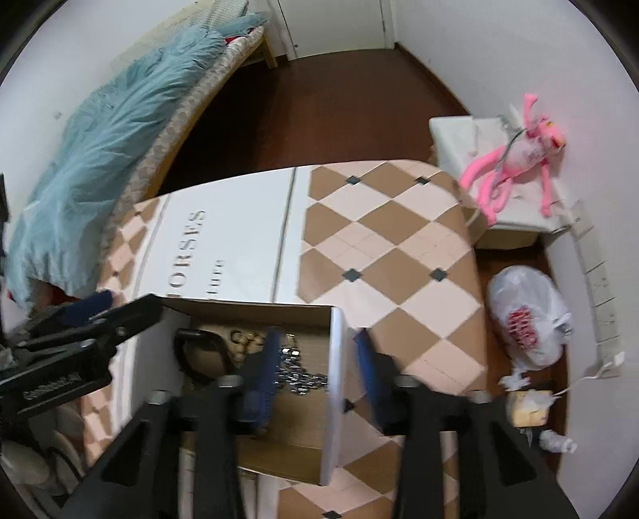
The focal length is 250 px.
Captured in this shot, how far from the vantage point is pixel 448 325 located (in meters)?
0.195

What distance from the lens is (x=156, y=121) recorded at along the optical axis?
1.544 ft

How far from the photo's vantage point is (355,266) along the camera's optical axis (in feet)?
0.778

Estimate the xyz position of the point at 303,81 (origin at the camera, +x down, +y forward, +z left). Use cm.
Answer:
(-130.3, 131.5, 9.5)

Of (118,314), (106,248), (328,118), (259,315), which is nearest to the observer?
(118,314)

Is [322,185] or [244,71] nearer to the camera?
[322,185]

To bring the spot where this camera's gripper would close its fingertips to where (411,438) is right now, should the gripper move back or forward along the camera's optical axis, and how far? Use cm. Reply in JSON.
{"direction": "back", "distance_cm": 7.9}

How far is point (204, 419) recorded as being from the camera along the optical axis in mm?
57

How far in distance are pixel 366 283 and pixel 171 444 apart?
203mm

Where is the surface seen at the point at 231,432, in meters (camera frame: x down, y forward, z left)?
(0.047, 0.058, 0.025)

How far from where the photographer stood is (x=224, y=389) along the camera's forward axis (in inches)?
2.81

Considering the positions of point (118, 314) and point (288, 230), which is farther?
point (288, 230)

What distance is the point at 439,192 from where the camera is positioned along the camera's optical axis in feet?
0.816

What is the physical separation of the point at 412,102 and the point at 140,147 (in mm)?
1266

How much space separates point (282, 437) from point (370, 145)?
104.7cm

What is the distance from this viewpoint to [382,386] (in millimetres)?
75

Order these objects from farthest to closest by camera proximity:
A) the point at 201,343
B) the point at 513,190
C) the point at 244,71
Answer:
the point at 244,71
the point at 513,190
the point at 201,343

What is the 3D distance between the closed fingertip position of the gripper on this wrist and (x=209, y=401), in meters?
0.073

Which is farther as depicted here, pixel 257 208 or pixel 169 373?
pixel 257 208

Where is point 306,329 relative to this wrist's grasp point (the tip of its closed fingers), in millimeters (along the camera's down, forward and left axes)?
(16, 90, 11)

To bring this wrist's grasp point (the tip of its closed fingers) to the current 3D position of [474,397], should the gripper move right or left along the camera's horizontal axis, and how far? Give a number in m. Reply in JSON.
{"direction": "right", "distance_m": 0.052}

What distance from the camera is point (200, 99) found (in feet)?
2.129

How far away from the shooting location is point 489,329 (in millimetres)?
552

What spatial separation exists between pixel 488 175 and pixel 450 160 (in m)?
0.120

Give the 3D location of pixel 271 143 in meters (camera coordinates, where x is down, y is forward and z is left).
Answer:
(-0.615, 1.056, 0.220)

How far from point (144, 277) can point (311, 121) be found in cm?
111.0

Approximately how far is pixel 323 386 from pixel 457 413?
152 millimetres
